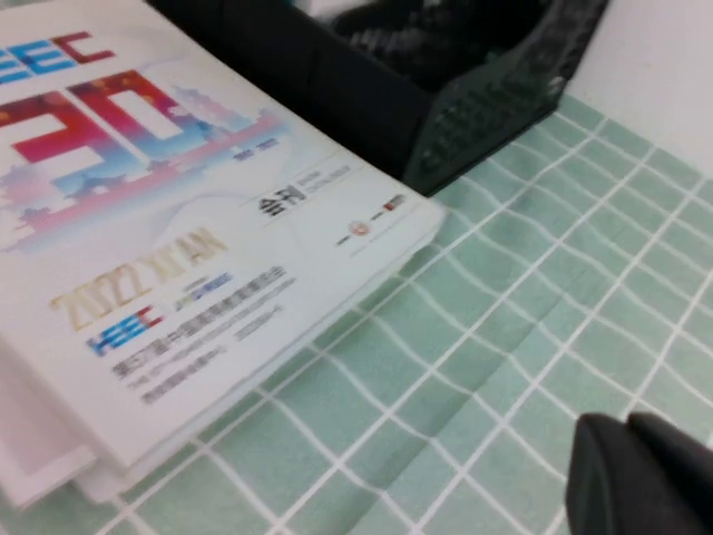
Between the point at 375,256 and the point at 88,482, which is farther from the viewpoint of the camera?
the point at 375,256

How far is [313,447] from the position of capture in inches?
12.64

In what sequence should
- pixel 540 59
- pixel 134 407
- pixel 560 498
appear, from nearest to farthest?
1. pixel 134 407
2. pixel 560 498
3. pixel 540 59

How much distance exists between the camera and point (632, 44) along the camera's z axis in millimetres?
562

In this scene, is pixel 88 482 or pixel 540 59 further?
pixel 540 59

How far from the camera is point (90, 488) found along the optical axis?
10.81 inches

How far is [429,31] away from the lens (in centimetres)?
51.3

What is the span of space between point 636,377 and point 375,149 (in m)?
0.209

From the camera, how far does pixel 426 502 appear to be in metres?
0.315

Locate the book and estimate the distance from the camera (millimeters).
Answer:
[168, 223], 329 millimeters

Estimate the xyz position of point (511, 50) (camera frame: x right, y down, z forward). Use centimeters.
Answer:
(10.3, -14.2, 42.7)

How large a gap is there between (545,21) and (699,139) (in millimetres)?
211

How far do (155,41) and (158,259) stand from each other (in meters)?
0.189

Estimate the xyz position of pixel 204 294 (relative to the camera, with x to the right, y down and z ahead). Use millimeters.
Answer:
(-65, 9, 304)

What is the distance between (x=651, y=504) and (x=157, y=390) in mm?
215

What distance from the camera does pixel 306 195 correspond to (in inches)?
14.45

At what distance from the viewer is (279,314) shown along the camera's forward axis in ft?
1.010

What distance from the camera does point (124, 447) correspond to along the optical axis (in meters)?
0.248
